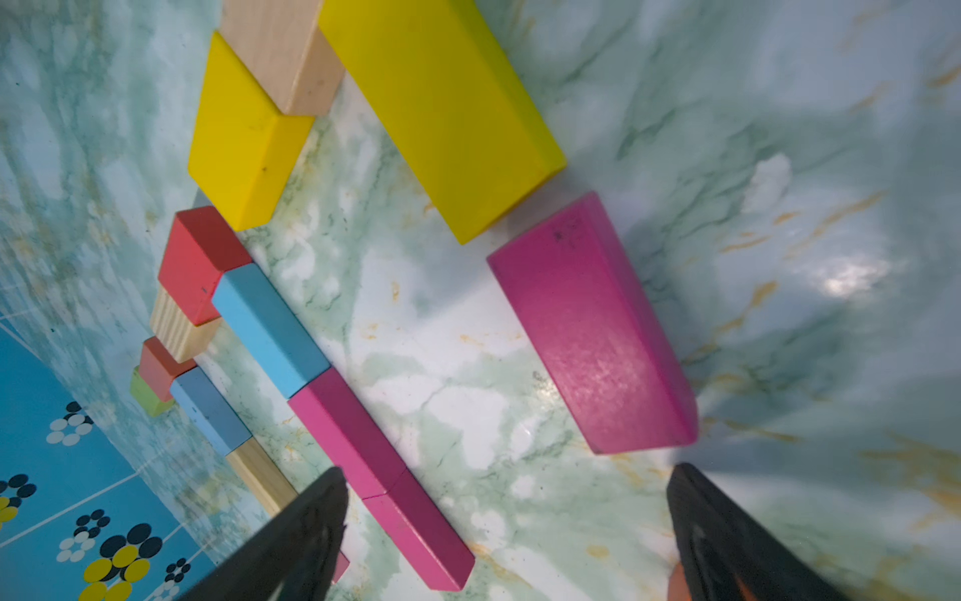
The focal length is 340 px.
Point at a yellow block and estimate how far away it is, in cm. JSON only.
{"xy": [248, 140], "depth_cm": 10.6}
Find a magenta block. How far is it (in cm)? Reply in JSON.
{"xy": [405, 512], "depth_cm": 15.8}
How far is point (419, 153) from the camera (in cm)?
8.1
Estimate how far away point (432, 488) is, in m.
0.17
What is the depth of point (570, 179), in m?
0.08
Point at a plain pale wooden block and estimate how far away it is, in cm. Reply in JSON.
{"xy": [272, 34], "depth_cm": 8.8}
